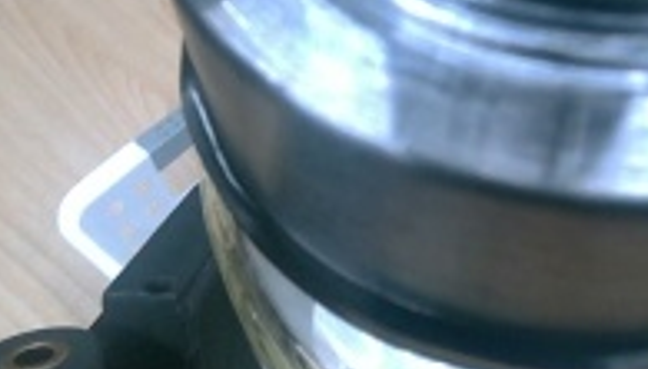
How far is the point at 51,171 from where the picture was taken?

40.1 cm

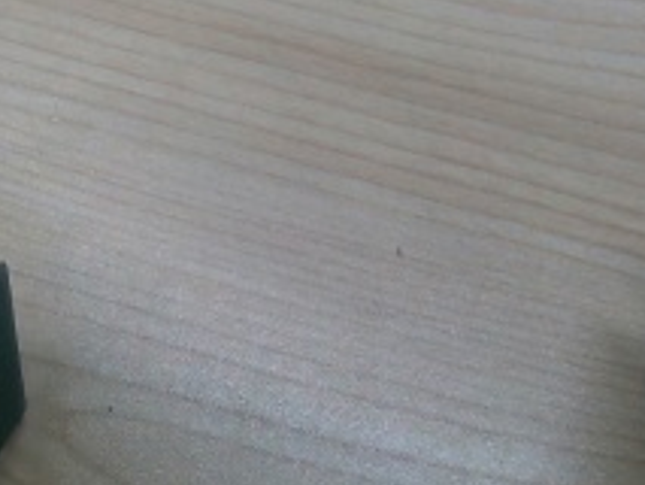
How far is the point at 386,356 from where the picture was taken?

10.1 cm

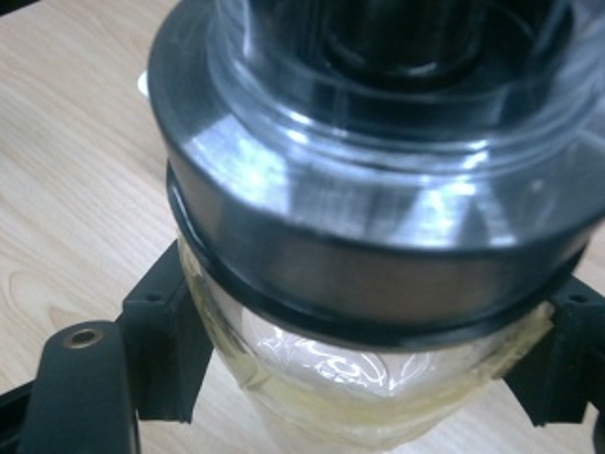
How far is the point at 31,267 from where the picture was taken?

28.6 cm

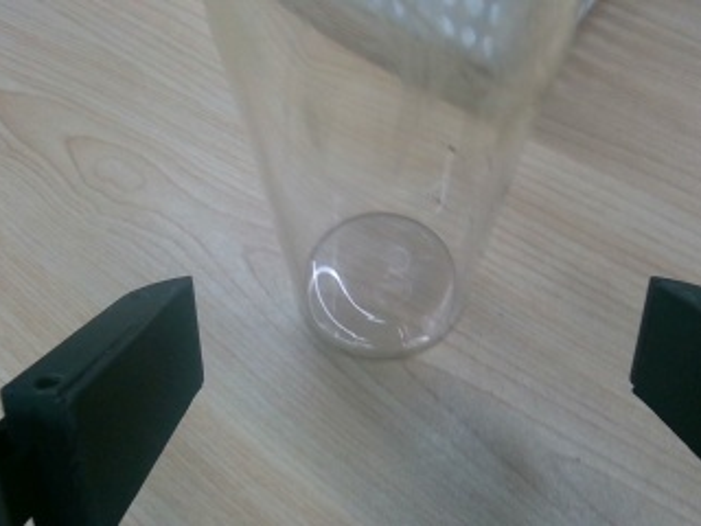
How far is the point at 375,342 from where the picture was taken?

15.1 cm

